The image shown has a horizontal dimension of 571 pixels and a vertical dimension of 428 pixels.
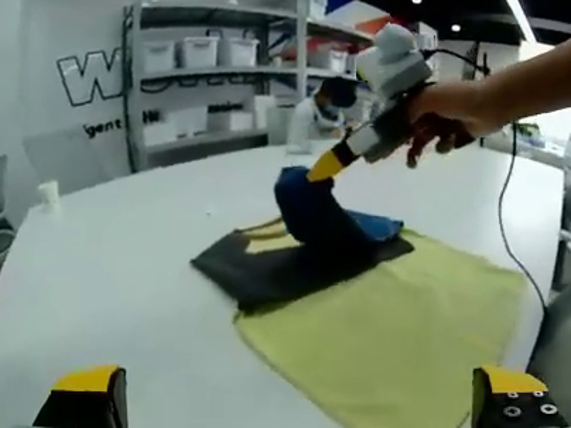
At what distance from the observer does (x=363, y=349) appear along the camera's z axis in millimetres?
268

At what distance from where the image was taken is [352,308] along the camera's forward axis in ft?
1.075

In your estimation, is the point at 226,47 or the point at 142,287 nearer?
the point at 142,287

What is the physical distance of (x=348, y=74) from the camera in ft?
10.306

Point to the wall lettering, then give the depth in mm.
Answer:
(92,76), 1986 mm

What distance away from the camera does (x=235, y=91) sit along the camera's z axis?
291.9 centimetres

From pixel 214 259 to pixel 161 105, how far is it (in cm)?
253.6

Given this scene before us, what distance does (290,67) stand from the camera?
2.574 m

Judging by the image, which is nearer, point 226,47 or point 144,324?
point 144,324

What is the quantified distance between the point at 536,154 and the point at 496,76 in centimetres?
329.0

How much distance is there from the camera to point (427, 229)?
0.518m

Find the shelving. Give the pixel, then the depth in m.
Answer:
(222, 69), 2.105 m

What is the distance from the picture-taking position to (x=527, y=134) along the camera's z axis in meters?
2.831

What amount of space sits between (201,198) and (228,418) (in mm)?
575

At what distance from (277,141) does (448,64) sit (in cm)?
473.0

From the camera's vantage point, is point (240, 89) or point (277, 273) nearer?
point (277, 273)

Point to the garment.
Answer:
[297, 249]

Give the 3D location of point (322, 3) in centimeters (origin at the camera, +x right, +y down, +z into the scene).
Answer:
(35.6, -228.8, 264.5)

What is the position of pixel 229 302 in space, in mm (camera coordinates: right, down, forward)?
(-68, 106, 346)

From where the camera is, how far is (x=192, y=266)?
1.395ft

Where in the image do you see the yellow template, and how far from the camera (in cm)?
[392, 339], 27.7 cm
